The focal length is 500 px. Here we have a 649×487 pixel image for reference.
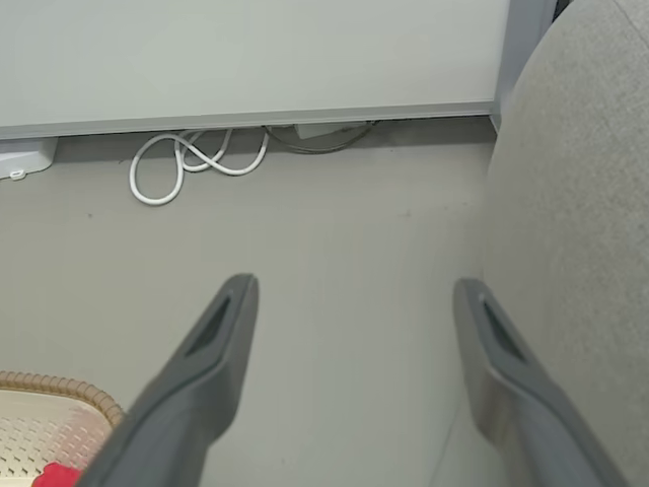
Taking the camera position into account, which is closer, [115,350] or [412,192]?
[115,350]

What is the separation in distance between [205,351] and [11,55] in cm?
70.4

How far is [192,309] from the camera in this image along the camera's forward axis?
55.9 cm

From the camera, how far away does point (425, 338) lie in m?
0.505

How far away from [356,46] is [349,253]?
0.251m

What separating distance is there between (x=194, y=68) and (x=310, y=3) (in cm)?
17.0

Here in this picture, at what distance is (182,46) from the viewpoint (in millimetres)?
617

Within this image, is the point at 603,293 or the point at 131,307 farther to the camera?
the point at 131,307

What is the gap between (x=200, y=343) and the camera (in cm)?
8.9

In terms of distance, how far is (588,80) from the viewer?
24.4 centimetres

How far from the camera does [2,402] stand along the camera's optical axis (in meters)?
0.351

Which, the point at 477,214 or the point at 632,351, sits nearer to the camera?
the point at 632,351

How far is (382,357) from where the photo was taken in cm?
49.4

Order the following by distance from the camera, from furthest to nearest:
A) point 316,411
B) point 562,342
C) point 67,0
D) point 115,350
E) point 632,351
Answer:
point 67,0
point 115,350
point 316,411
point 562,342
point 632,351

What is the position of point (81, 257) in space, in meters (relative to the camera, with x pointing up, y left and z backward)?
(-0.018, 0.303, -0.632)

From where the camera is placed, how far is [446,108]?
0.661m

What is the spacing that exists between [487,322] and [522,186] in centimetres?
23.6

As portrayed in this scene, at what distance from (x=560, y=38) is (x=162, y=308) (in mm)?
467

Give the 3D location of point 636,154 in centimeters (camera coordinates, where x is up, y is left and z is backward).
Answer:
(3.7, -12.9, -19.6)

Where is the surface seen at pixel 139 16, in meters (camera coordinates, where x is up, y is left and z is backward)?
(0.262, 0.214, -0.593)

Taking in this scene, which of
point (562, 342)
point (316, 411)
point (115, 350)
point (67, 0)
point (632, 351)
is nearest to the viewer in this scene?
point (632, 351)

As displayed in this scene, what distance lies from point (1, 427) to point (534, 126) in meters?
0.433

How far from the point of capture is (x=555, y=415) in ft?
0.221
